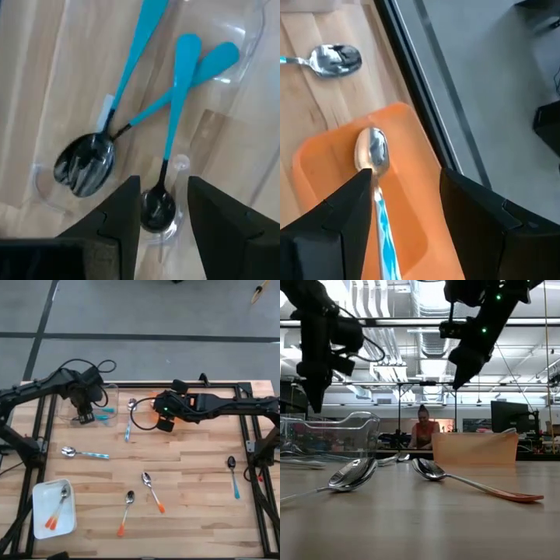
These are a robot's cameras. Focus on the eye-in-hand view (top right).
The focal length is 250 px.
Query: Give the straight-line distance between the orange tray seen at (327, 178) and the tool tip. Roughly is fine. Write numbers in words.
Result: one hundred seventy millimetres
Query: Fingertips to the light-blue handle seen at (372, 147), what's the distance? Roughly is fine. Write numbers in words.
Result: one hundred sixty-four millimetres
